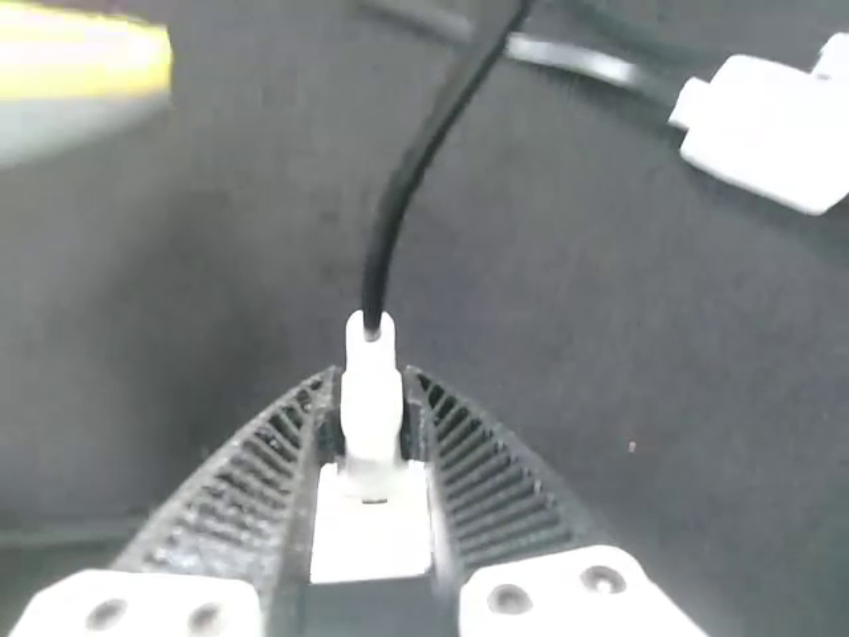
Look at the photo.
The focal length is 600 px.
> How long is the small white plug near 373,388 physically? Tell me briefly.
3.4cm, roughly.
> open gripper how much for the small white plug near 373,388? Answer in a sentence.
It measures about 1.2cm.
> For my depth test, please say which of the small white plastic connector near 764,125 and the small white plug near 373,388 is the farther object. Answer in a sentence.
I think the small white plastic connector.
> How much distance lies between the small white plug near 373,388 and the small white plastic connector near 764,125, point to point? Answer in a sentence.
I get 14.8cm.
